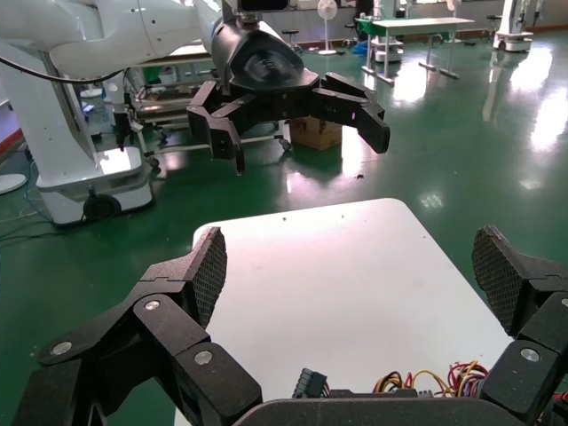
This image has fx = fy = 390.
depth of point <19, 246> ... 2.315 meters
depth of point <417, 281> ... 0.795 meters
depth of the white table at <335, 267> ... 0.857 meters
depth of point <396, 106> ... 3.929 meters
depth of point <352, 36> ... 7.432 meters
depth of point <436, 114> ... 3.639 meters
